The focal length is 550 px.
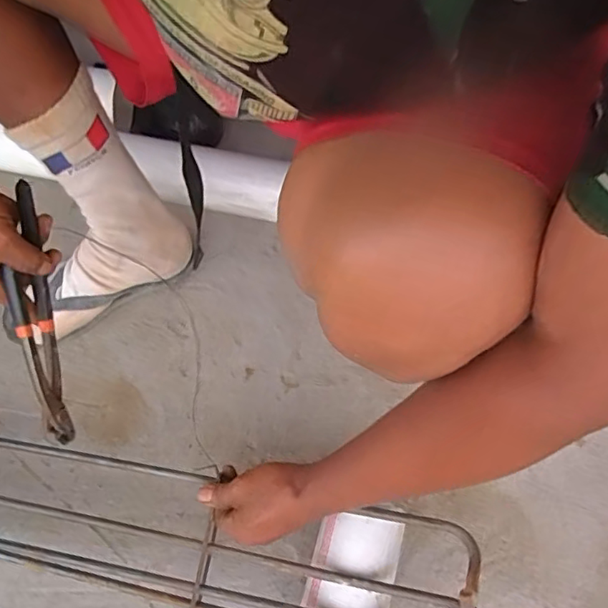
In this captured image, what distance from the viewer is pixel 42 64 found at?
1.683ft

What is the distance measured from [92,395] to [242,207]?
0.31m

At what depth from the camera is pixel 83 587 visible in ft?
1.59

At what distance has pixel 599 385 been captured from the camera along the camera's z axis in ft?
0.90

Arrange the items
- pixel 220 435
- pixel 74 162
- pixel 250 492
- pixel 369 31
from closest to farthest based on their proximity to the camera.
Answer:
pixel 369 31 → pixel 250 492 → pixel 74 162 → pixel 220 435

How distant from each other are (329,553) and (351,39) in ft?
1.35

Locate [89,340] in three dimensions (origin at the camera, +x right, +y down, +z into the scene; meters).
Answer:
(-0.269, 0.047, 0.655)

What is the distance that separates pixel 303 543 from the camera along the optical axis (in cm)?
55.1

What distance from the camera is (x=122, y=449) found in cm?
58.6

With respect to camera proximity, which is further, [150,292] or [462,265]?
[150,292]

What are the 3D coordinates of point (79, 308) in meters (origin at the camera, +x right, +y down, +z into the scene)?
(-0.271, 0.007, 0.633)

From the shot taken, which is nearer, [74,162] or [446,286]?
[446,286]

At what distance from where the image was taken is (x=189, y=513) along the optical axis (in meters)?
0.55

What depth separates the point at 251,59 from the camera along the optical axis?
290 millimetres

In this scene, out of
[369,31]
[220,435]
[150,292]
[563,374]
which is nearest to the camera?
[369,31]

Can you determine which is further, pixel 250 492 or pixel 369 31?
pixel 250 492

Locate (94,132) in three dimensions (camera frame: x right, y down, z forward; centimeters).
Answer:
(-21.0, -16.4, 55.2)

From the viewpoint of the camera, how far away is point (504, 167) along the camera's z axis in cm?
26.6

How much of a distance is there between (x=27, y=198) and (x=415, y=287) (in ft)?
1.10

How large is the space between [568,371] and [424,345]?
64mm

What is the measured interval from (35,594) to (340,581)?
0.987ft

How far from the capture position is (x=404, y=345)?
27.9 centimetres

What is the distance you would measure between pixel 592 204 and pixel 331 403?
1.491ft
